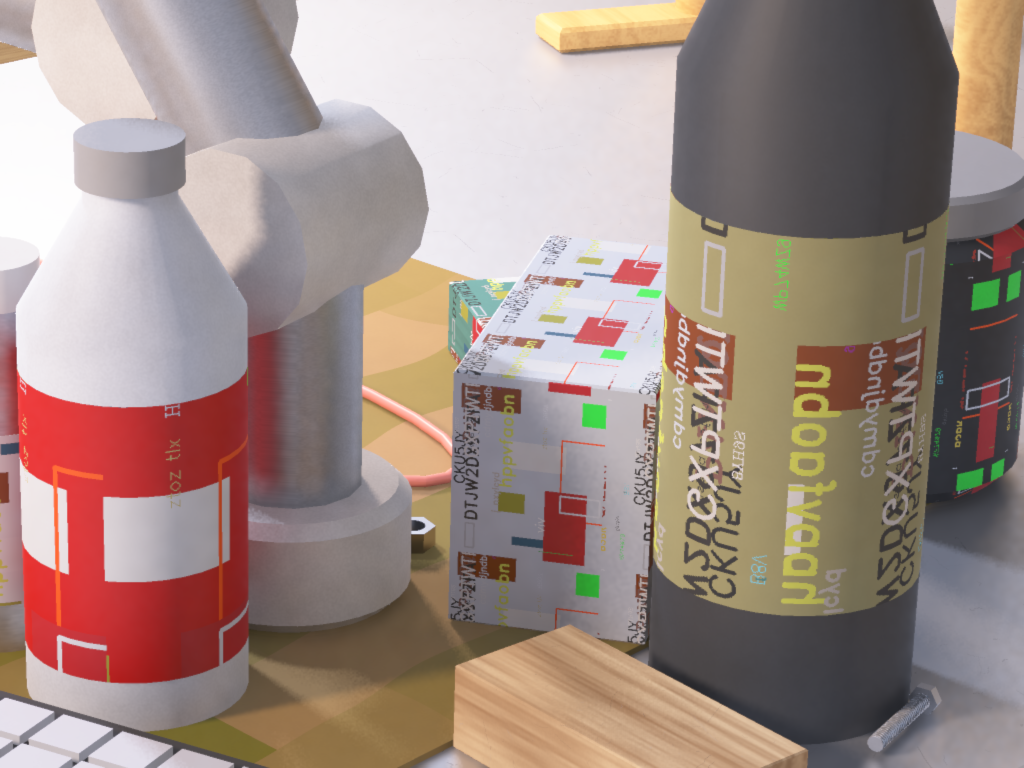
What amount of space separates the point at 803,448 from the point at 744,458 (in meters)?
0.017

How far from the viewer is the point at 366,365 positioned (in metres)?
1.188

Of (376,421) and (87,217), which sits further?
(376,421)

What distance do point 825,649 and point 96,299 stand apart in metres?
0.222

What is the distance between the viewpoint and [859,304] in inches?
35.01

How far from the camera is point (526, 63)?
154.8 centimetres

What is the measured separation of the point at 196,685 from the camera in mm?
931

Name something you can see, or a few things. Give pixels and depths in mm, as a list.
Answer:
- bottle [134, 447]: 897 mm
- bolt [906, 715]: 942 mm

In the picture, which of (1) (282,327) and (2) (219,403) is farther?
(1) (282,327)

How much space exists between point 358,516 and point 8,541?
102 mm

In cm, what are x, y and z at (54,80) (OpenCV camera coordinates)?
(-13.9, -9.2, 101.5)

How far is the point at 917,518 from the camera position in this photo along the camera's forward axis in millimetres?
934

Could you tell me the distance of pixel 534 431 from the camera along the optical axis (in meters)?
0.970

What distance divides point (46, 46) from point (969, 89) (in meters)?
0.463

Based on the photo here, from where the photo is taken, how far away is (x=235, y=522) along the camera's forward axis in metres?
0.926

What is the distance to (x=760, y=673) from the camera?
3.049 ft

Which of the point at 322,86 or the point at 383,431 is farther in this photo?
the point at 322,86

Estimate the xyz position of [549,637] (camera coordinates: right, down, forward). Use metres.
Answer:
(0.010, 0.071, 0.937)
